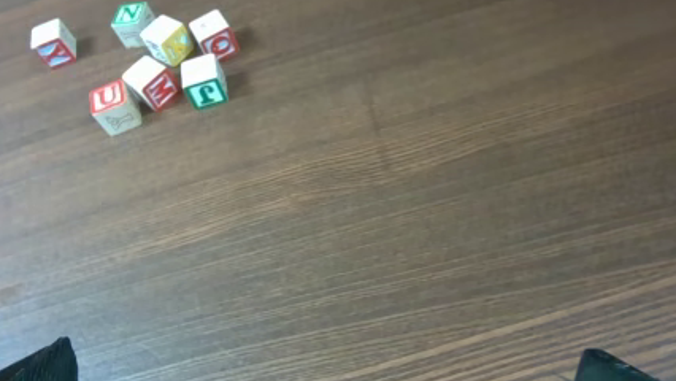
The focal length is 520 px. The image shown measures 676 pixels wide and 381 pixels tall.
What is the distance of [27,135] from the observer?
0.460 metres

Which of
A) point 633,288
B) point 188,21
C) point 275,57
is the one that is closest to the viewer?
point 633,288

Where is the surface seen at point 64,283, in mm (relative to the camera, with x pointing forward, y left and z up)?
(371, 200, -68)

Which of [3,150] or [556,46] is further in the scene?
[3,150]

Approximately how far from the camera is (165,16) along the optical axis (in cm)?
46.5

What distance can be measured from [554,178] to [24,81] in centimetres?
49.3

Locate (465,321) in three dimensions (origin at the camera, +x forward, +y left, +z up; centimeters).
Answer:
(30.8, -7.6, -7.8)

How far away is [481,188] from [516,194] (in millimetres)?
23

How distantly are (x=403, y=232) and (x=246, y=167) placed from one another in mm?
133

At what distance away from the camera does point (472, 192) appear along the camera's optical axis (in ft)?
1.153

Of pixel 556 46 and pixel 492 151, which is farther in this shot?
pixel 556 46

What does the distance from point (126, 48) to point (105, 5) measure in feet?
0.282

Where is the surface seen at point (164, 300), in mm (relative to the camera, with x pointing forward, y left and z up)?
(350, 119, -75)

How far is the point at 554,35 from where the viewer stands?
41.0 centimetres

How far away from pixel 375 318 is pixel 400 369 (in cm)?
3.3

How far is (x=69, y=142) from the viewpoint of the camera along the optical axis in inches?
17.54

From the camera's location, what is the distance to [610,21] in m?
0.407

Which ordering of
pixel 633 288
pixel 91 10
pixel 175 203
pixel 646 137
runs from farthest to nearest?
pixel 91 10 > pixel 175 203 > pixel 646 137 > pixel 633 288

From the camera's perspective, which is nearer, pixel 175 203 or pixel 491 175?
pixel 491 175

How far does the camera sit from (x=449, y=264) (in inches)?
12.92

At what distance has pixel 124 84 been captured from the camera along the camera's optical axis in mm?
428

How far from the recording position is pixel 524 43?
41.1 centimetres

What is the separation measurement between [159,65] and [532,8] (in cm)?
31.6
